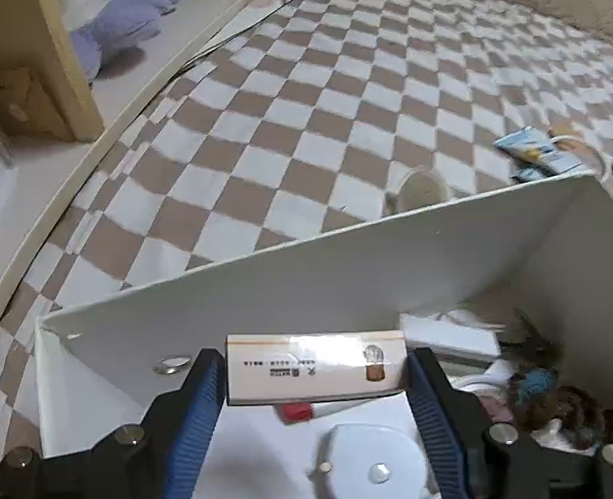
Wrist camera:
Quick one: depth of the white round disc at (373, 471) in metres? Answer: 0.174 m
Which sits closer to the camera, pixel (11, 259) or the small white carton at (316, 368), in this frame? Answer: the small white carton at (316, 368)
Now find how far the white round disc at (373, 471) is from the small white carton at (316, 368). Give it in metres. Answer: 0.105 m
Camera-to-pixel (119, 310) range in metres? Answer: 0.123 m
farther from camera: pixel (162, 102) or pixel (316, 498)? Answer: pixel (162, 102)
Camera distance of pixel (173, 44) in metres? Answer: 0.390 m
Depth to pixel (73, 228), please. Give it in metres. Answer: 0.267 m
